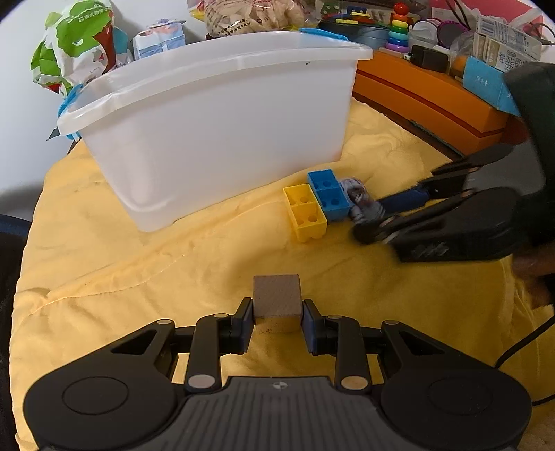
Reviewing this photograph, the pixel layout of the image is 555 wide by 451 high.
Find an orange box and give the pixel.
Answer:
(427, 94)

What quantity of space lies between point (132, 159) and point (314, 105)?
0.16 metres

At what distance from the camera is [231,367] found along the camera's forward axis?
149mm

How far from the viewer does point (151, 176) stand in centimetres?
18.2

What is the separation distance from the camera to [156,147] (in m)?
0.17

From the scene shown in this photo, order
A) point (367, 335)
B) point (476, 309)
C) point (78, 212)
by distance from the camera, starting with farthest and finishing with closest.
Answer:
point (78, 212) → point (476, 309) → point (367, 335)

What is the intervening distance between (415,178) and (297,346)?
0.718 feet

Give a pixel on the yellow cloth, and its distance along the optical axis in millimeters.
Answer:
(138,264), 199 millimeters

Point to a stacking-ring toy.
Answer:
[399, 29]

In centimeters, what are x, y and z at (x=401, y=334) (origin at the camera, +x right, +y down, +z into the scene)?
(4.6, 3.3, 8.4)

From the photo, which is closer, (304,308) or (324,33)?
(304,308)

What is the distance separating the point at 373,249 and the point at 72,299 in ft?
0.88

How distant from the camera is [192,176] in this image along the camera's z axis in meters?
0.20

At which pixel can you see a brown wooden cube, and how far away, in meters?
(276, 301), 0.140 meters

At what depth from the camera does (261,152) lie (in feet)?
0.72

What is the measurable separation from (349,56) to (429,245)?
16.6cm

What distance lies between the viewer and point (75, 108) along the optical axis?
12.7 centimetres

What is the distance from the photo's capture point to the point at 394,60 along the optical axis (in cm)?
34.5

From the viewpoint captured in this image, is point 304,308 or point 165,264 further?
point 165,264

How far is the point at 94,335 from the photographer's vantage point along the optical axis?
0.16 m

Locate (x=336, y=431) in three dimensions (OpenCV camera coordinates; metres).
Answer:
(0.013, 0.039, 0.044)
